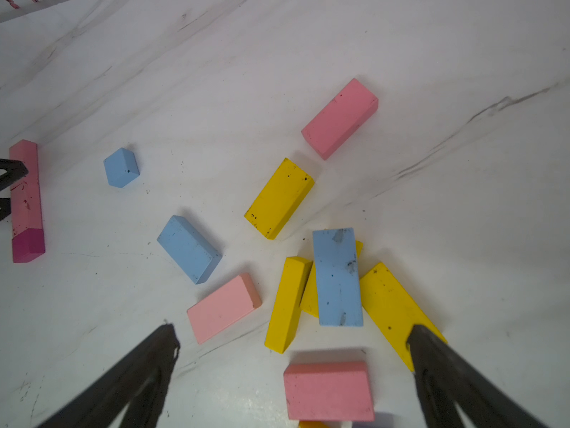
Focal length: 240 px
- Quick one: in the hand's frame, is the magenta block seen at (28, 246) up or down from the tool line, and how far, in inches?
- 3.0 in down
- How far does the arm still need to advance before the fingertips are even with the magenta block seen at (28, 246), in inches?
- 6.5 in
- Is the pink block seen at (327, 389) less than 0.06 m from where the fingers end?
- No
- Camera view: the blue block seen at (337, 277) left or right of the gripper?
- Right
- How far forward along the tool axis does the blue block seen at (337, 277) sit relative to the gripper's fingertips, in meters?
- 0.063 m
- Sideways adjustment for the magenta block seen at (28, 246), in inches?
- 12.1 in to the left
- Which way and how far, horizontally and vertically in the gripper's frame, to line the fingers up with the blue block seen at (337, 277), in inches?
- 1.2 in to the right / 1.0 in down
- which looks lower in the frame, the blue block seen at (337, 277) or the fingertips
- The fingertips
